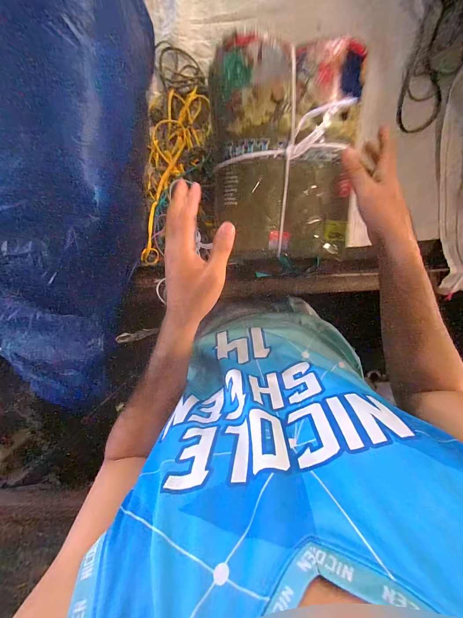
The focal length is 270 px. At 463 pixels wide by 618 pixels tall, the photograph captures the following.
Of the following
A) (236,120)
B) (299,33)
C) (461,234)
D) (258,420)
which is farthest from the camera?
(461,234)

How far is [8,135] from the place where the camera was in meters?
0.319

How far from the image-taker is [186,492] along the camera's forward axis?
21.7cm

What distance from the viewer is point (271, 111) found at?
0.348 m

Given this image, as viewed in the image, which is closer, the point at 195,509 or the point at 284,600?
the point at 284,600

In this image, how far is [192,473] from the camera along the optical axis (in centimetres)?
23.1

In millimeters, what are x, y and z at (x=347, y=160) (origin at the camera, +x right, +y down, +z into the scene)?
(152, -195, 358)

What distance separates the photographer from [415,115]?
480 millimetres

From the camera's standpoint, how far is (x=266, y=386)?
0.334m

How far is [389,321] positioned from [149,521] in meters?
0.374

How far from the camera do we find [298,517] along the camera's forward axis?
18.3 cm

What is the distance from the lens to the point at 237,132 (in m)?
0.361

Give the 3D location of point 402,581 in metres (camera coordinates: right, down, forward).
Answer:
(0.092, 0.146, 0.147)

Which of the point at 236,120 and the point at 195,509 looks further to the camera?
the point at 236,120

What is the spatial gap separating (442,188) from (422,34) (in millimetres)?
259

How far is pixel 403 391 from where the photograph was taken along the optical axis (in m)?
0.390

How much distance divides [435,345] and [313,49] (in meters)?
0.408

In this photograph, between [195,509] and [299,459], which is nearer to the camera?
[195,509]

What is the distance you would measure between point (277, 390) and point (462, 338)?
1.996 ft

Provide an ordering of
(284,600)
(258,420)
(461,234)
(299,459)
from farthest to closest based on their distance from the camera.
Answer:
1. (461,234)
2. (258,420)
3. (299,459)
4. (284,600)

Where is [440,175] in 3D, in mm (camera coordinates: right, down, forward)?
(380, -242, 494)

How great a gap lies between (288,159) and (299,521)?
0.383m

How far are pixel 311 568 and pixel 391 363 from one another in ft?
1.055
